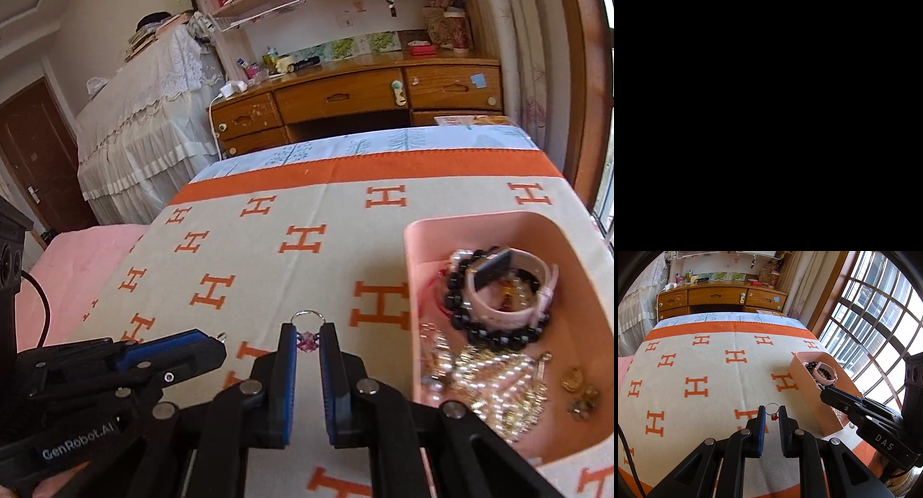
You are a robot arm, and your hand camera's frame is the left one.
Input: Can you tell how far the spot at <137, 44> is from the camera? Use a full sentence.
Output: The camera sees the spot at <137, 44> at a depth of 1105 mm.
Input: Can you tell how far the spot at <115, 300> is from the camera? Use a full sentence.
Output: The camera sees the spot at <115, 300> at a depth of 335 mm.
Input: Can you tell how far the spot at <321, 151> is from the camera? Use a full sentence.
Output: The camera sees the spot at <321, 151> at a depth of 469 mm.
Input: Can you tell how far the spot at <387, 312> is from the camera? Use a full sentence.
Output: The camera sees the spot at <387, 312> at a depth of 203 mm.
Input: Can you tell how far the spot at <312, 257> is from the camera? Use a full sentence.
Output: The camera sees the spot at <312, 257> at a depth of 275 mm.
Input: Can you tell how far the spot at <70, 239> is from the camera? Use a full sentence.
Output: The camera sees the spot at <70, 239> at a depth of 1138 mm.
